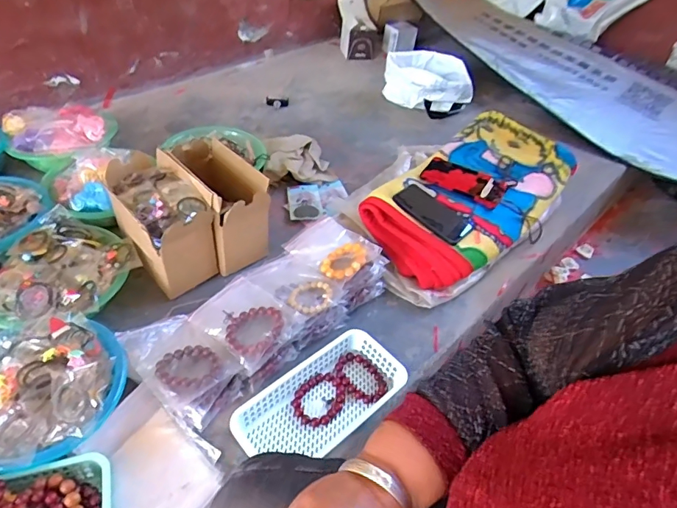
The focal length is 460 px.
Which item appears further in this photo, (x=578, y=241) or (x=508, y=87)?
(x=508, y=87)

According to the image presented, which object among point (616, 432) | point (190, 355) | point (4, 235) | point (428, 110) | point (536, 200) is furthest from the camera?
point (428, 110)

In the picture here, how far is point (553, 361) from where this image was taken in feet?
1.126

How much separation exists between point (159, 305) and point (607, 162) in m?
1.268

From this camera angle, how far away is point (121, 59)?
53.23 inches

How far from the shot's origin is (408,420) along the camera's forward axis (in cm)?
37.9

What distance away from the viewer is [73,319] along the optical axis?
2.247 ft

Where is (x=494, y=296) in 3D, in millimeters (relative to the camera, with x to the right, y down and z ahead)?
(319, 87, 957)

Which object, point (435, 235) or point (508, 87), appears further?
point (508, 87)

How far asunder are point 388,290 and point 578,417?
0.638 m

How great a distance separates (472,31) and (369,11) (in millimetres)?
407

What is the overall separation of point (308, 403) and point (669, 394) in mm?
564

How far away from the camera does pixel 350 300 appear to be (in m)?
0.849

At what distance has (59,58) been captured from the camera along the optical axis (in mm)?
1206

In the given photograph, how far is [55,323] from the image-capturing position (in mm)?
673

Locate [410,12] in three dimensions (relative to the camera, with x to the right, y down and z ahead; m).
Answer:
(0.264, -0.893, 1.714)

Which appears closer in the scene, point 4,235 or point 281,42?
point 4,235

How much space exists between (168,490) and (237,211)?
0.434m

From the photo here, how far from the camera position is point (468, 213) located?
3.181 ft

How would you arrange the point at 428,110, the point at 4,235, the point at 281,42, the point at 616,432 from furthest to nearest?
the point at 281,42, the point at 428,110, the point at 4,235, the point at 616,432

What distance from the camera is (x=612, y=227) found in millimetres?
1455

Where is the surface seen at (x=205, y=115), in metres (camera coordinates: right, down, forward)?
(-0.385, -0.399, 1.328)

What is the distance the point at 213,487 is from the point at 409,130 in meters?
1.096
